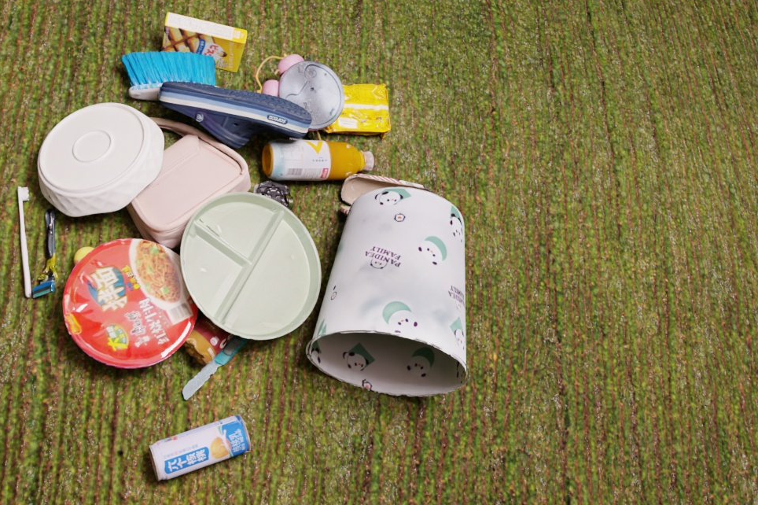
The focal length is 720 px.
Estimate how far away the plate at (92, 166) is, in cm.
110.8
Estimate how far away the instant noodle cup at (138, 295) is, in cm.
105.9
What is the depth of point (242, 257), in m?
1.062
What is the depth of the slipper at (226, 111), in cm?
114.9
